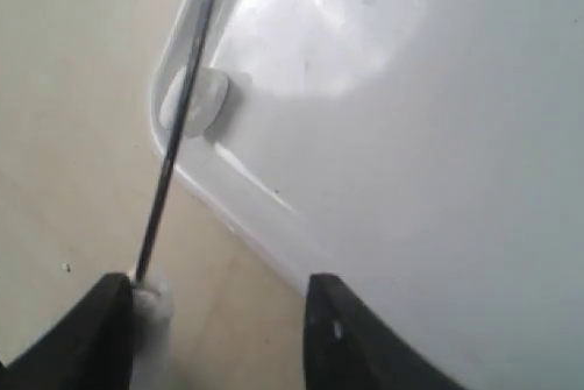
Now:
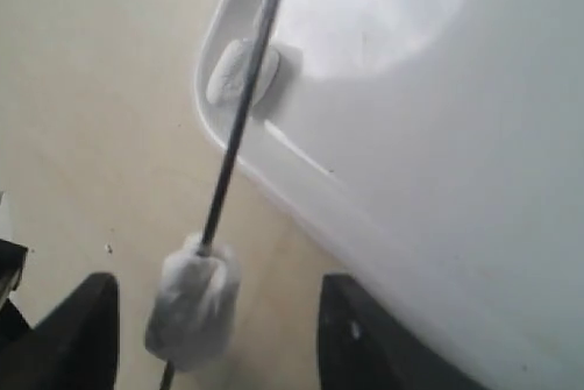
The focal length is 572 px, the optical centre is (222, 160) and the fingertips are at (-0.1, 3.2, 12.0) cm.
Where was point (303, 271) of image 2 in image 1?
[253, 292]
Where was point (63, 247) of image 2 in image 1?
[23, 267]
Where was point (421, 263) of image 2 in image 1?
[361, 283]
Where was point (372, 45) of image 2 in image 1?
[315, 73]
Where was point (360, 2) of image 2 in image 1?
[303, 31]
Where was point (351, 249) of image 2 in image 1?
[297, 270]
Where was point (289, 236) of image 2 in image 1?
[240, 258]
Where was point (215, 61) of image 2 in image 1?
[168, 85]
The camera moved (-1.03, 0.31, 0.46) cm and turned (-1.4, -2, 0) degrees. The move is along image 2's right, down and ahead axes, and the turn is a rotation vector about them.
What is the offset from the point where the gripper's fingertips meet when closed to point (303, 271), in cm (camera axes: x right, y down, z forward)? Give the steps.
Match in image 1: (253, 292)
Lens distortion: small
Corrected for the turn = (253, 292) rotated by (1.4, 2, 0) degrees = (273, 278)
Parallax in x = 273 - 303 = -30 px
Pixels from centre = 273 - 222 = 51 px
Depth = (focal length × move right - pixels from centre × move ahead) / parallax = (572 × (-1.03) - 51 × 0.46) / (-30) = (-589.16 - 23.46) / (-30) = -612.62 / (-30) = 20.4 cm
Right of the camera = (x - centre x) × depth / focal length = (303 - 222) × 20.4 / 572 = 2.9 cm
Down from the camera = (y - centre y) × depth / focal length = (271 - 160) × 20.4 / 572 = 4.0 cm
Offset = (right, down, depth) - fingertips = (2.9, 4.0, 20.4) - (-0.1, 3.2, 12.0) = (3.0, 0.8, 8.4) cm
Between the fingers? no
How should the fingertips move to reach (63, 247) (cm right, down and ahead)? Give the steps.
Match in image 1: (23, 267)
Lens distortion: small
Corrected for the turn = (23, 267) rotated by (1.4, 2, 0) degrees = (46, 251)
Parallax in x = 46 - 63 = -17 px
Pixels from centre = 46 - 222 = -176 px
Depth = (focal length × move right - pixels from centre × move ahead) / parallax = (572 × (-1.03) - (-176) × 0.46) / (-17) = (-589.16 - (-80.96)) / (-17) = -508.2 / (-17) = 29.9 cm
Right of the camera = (x - centre x) × depth / focal length = (63 - 222) × 29.9 / 572 = -8.3 cm
Down from the camera = (y - centre y) × depth / focal length = (247 - 160) × 29.9 / 572 = 4.5 cm
Offset = (right, down, depth) - fingertips = (-8.3, 4.5, 29.9) - (-0.1, 3.2, 12.0) = (-8.2, 1.3, 17.9) cm
Between the fingers? no
